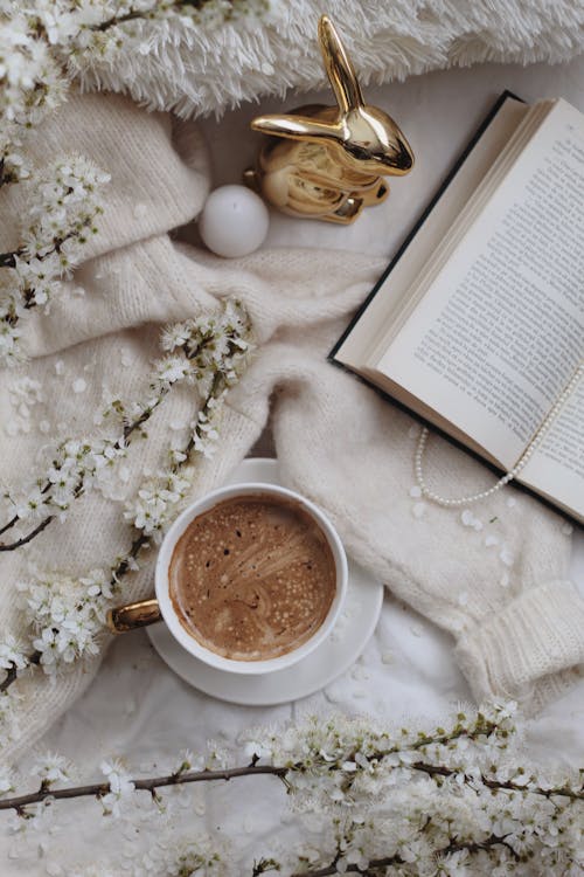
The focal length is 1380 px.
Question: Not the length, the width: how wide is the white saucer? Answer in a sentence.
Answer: From the image, the width of the white saucer is estimated at 14.2 cm.

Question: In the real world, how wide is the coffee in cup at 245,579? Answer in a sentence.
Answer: The estimated width of the coffee in cup at 245,579 is 11.5 cm.

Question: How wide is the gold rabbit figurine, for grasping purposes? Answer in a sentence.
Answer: The real width of the gold rabbit figurine is roughly 9.6 cm.

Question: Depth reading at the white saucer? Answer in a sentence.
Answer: Seen from the camera, the white saucer lies at a depth of 86.1 cm.

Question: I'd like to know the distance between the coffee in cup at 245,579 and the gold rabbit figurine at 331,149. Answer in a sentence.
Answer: The direct distance between the coffee in cup at 245,579 and the gold rabbit figurine at 331,149 works out to 26.2 cm.

